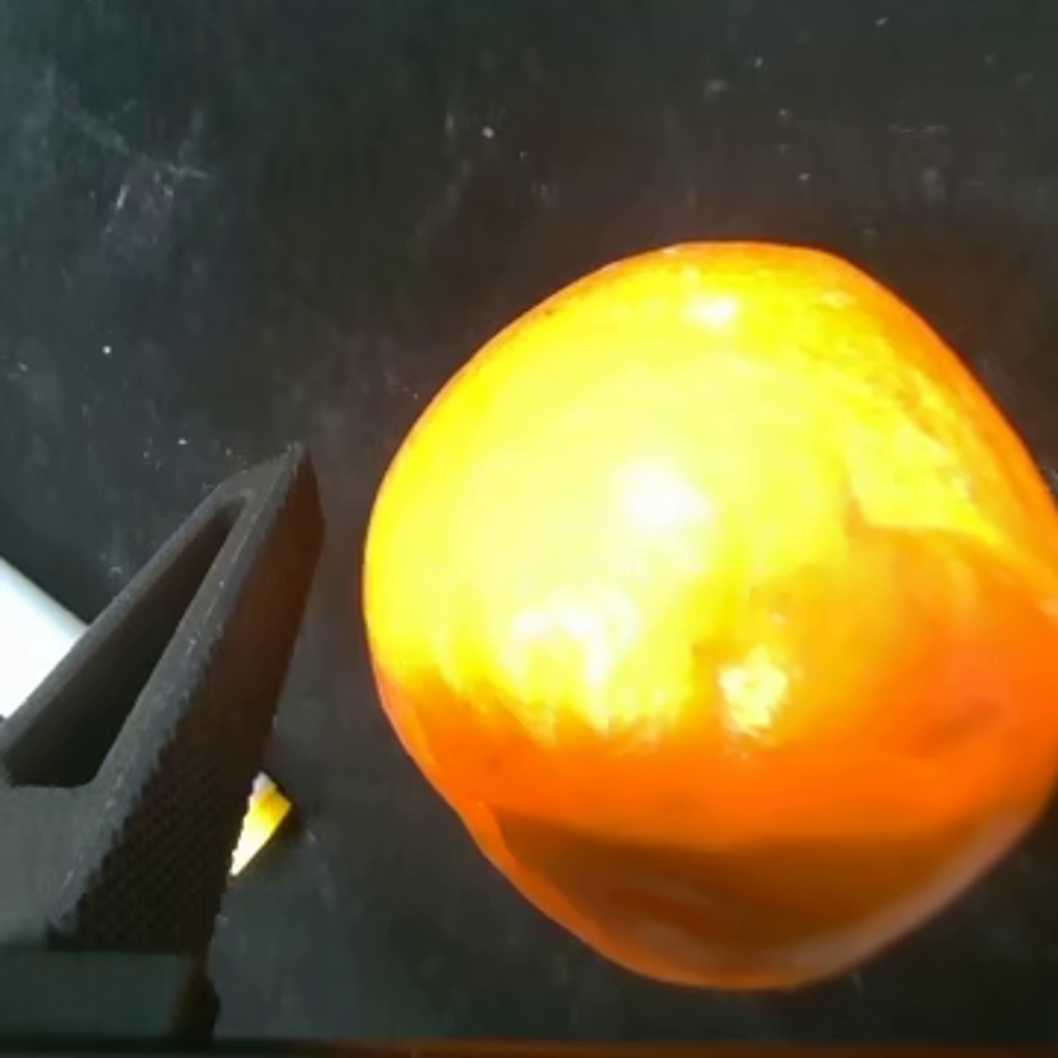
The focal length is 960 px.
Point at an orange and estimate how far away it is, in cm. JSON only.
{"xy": [727, 603], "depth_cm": 7.1}
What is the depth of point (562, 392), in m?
0.082
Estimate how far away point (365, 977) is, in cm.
16.1
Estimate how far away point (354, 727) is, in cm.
15.0
